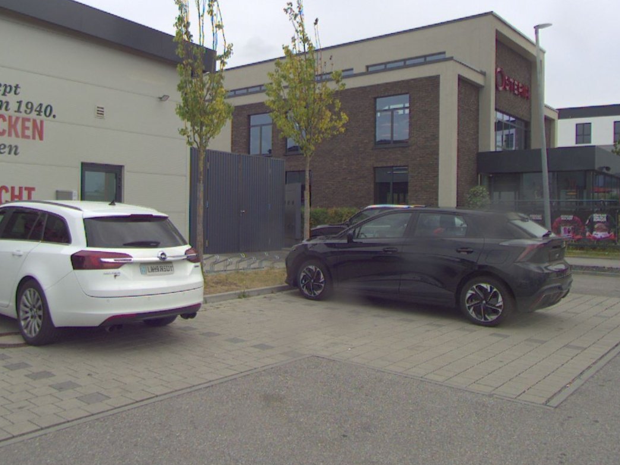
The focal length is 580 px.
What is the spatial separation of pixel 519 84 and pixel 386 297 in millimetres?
25205

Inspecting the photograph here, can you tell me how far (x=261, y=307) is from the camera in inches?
330

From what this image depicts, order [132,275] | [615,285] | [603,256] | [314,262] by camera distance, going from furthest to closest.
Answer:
[603,256] → [615,285] → [314,262] → [132,275]

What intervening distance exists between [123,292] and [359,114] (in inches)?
844

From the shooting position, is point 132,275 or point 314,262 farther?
point 314,262

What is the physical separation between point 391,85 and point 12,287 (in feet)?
69.2

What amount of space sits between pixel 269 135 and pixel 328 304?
815 inches

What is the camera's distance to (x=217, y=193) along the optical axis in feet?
57.7

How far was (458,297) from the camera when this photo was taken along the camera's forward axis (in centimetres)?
819

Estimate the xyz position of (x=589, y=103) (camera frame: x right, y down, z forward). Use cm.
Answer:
(3543, -1607, 8085)

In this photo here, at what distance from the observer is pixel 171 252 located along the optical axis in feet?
19.6

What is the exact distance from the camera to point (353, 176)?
85.5 ft

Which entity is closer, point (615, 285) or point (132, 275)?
point (132, 275)

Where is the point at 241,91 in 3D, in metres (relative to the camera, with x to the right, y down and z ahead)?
(-3.53, -6.97, 29.63)

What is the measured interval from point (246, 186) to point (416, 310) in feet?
35.9

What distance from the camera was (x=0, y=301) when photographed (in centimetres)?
612

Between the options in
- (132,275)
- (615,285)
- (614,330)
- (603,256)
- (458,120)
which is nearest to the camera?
(132,275)

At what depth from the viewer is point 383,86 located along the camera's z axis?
2513cm

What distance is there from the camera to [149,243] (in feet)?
19.1

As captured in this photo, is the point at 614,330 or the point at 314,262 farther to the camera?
the point at 314,262

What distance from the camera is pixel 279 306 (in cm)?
846

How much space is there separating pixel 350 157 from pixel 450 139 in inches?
173

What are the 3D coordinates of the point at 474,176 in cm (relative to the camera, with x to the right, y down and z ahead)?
(696, -235, 2658)
